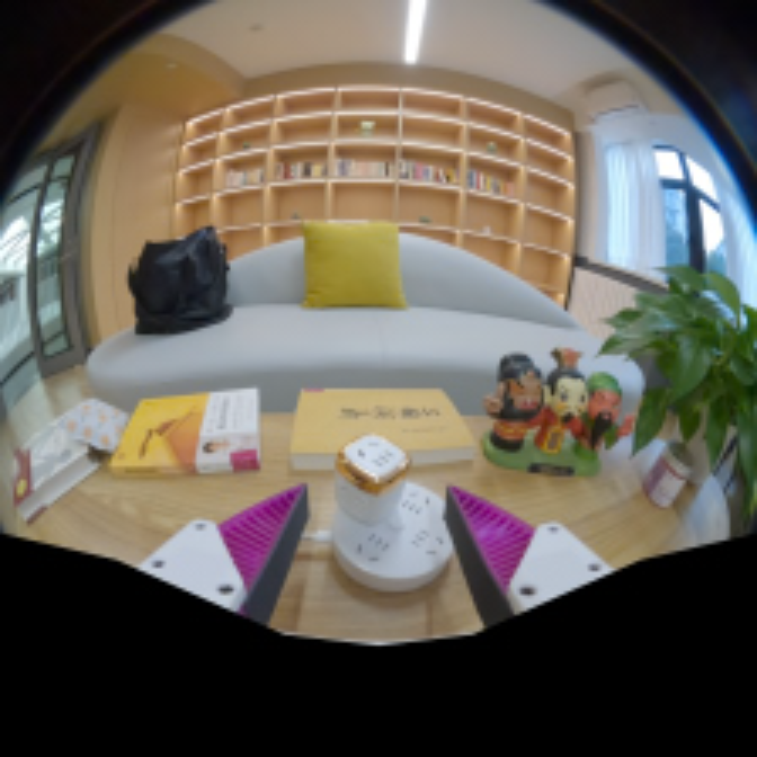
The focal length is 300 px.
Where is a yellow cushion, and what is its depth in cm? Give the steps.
Pixel: (353, 261)
Edge pixels: (305, 265), (397, 265)
Span in the image = 397 - 305 = 92 px
Real span ≈ 35.5 cm
Depth = focal length × real span / span in the image = 300 × 35.5 / 92 = 115.8 cm
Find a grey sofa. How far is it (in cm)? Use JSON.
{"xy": [339, 339], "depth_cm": 79.5}
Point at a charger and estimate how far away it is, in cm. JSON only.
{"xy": [373, 461], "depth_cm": 18.7}
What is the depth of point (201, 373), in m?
0.629
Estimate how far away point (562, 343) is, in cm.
92.1
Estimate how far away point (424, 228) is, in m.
2.242
